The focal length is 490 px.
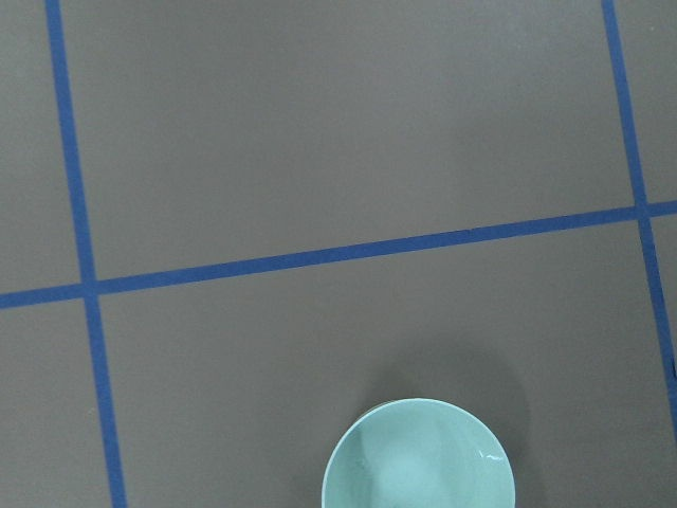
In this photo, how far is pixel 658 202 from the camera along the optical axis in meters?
0.344

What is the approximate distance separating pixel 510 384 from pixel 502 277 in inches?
2.88

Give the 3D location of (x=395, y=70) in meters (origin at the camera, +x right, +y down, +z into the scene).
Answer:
(0.038, -0.124, 0.329)

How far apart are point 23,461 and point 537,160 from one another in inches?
15.43

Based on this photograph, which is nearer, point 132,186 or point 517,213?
point 132,186

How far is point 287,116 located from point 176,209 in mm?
94

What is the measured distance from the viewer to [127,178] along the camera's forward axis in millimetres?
316

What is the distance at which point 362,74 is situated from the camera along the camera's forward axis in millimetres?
327

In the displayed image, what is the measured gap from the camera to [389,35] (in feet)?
1.077

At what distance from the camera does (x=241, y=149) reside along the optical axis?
32.2 cm

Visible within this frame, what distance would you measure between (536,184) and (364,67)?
5.60 inches

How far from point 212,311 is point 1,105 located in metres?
0.186

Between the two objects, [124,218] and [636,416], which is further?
[636,416]

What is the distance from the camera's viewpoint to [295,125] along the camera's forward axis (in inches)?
12.76

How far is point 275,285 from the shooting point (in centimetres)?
32.2

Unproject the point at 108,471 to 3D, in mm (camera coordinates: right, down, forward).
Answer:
(-148, 139, 315)

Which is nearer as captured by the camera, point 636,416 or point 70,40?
point 70,40

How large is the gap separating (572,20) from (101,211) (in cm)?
34.4

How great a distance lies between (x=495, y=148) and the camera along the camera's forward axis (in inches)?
13.18

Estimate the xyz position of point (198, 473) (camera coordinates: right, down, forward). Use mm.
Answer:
(-91, 141, 319)

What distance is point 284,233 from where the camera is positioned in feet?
1.063
